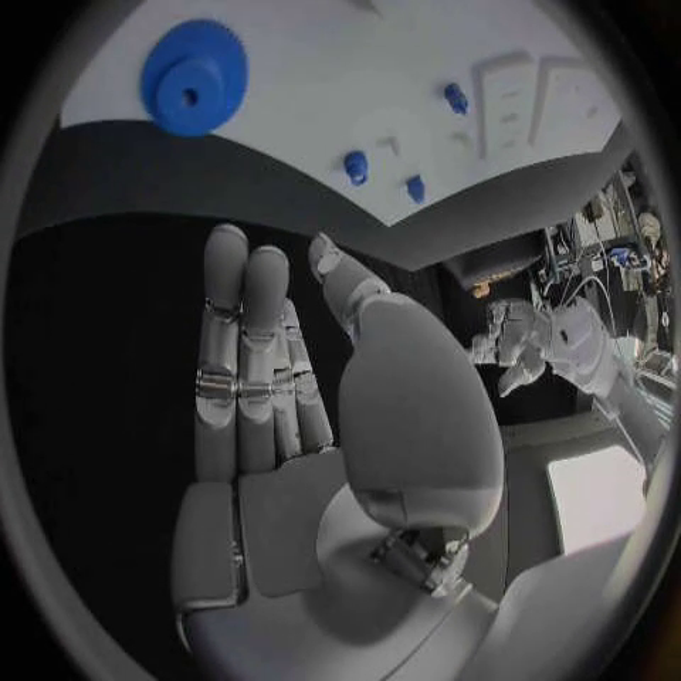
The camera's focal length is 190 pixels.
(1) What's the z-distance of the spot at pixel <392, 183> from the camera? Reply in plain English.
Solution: 0.193 m or so.
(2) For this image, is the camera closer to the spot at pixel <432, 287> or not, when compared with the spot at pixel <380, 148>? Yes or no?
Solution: no
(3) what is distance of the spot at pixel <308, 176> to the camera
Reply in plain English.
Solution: It's about 0.167 m away.
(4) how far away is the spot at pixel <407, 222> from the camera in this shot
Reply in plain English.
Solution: Roughly 0.302 m from the viewpoint.
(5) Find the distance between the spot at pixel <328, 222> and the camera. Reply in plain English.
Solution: It's 0.261 m away.
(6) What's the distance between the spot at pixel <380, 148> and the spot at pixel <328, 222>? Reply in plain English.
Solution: Estimated: 0.132 m.
